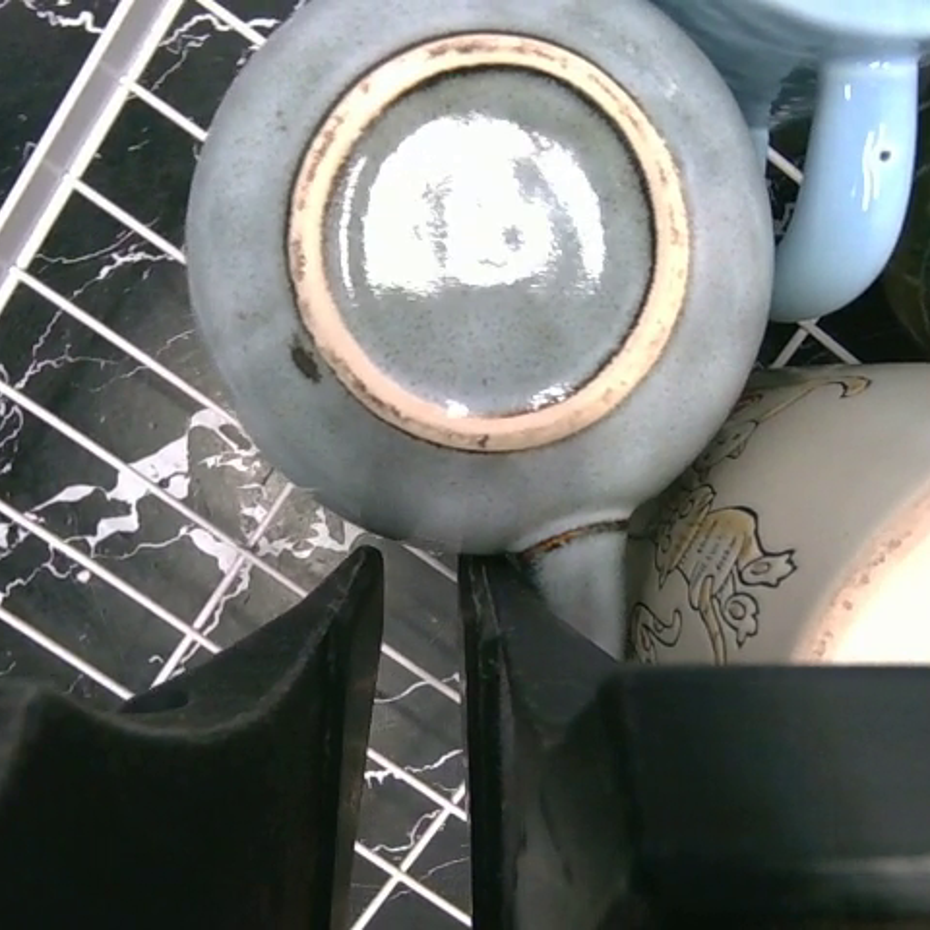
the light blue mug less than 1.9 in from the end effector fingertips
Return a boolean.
false

